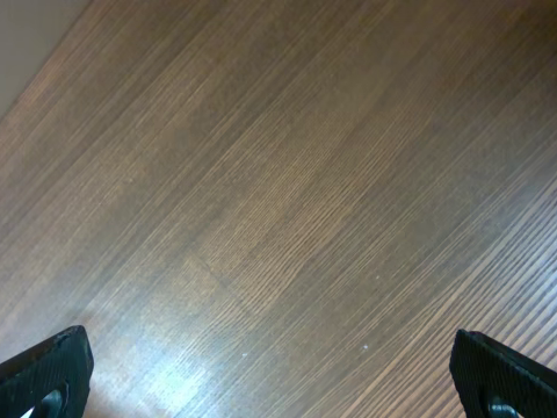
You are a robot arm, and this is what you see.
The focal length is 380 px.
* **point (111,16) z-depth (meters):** 0.433
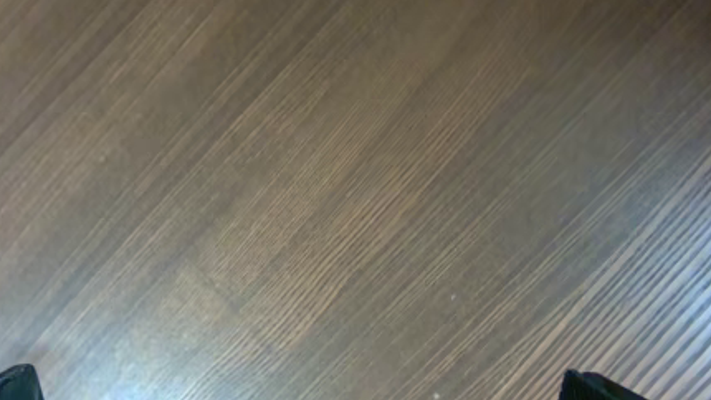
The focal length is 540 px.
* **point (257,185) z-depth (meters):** 0.387
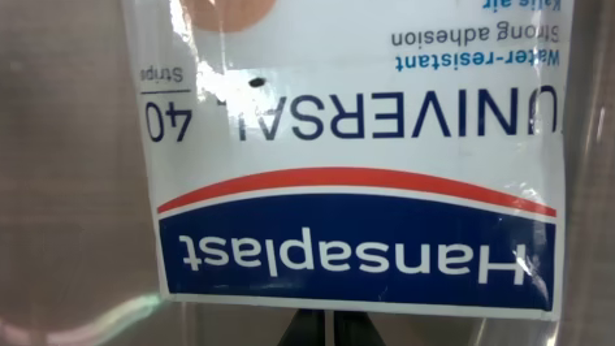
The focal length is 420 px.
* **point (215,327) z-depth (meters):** 0.139
